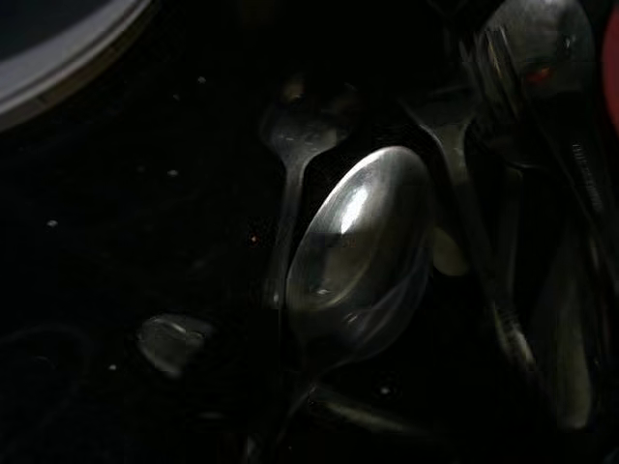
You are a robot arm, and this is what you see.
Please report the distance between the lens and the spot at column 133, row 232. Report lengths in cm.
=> About 13.5 cm.
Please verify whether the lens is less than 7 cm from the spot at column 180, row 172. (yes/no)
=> No.
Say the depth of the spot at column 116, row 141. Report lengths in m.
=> About 0.152 m.
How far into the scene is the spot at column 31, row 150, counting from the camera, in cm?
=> About 16.0 cm.
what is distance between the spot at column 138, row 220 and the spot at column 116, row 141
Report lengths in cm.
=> About 3.9 cm.
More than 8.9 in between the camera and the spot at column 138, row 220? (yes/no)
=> No.
